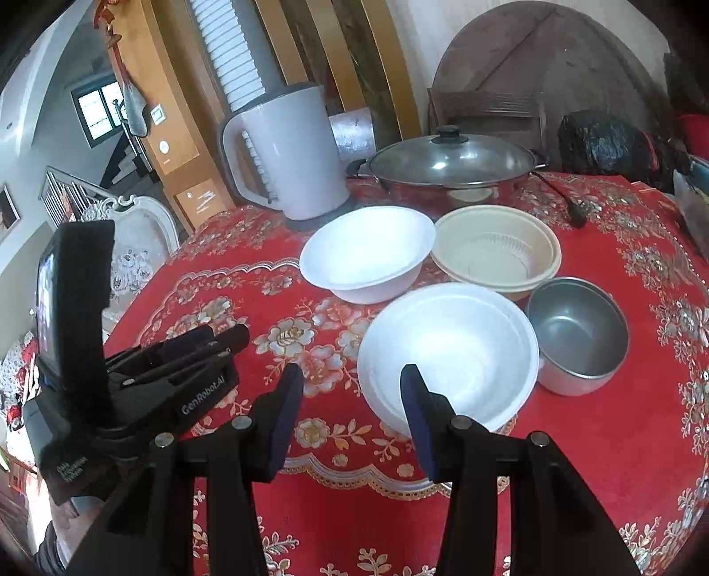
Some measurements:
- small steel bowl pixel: (575, 332)
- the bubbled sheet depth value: no bubbled sheet in view
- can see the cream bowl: 1
